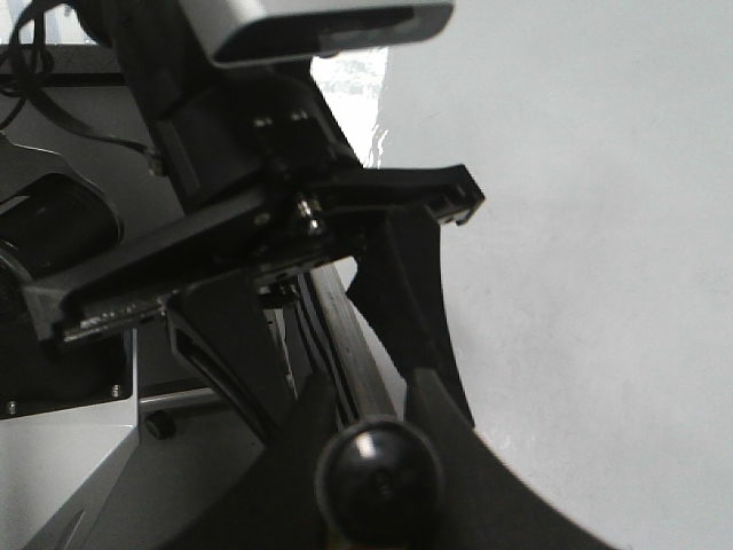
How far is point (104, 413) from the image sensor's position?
1.330 ft

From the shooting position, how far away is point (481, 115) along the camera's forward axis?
381 mm

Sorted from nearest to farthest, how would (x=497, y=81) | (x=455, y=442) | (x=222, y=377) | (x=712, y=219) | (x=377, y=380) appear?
(x=455, y=442) → (x=222, y=377) → (x=712, y=219) → (x=377, y=380) → (x=497, y=81)

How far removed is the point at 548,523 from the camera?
0.064 m

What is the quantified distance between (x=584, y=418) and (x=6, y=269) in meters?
0.303

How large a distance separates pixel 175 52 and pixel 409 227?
0.296ft

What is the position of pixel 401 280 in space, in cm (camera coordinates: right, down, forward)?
(1.0, 0.5, 17.9)

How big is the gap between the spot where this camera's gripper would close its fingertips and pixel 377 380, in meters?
0.206

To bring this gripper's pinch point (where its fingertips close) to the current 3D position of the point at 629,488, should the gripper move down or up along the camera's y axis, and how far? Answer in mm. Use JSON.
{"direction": "down", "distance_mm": 55}

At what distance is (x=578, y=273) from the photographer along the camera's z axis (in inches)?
11.05

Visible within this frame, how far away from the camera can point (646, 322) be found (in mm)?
249

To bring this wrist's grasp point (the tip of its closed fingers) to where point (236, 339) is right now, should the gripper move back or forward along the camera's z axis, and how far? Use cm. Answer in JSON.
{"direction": "forward", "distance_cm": 3.8}

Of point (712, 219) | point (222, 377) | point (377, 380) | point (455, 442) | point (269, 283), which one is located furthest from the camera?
point (377, 380)

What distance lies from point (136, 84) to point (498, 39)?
1.009 feet

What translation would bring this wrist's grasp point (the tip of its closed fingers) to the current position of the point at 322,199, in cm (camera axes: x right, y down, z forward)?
(-1.5, -5.1, 5.3)

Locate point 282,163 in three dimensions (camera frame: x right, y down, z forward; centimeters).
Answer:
(-2.5, -2.8, 15.8)

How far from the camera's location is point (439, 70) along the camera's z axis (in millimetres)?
435

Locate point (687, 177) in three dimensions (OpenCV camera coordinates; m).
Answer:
(0.152, -0.041, 0.272)

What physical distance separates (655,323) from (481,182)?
0.461ft

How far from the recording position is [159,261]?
15.6 cm

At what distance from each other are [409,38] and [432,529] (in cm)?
12.5

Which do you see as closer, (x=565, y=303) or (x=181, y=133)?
(x=181, y=133)

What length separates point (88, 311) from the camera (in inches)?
6.22

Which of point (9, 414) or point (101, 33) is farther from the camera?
point (9, 414)

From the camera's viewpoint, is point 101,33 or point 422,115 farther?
point 422,115

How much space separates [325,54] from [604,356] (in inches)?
7.22

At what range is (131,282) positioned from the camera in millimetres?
158
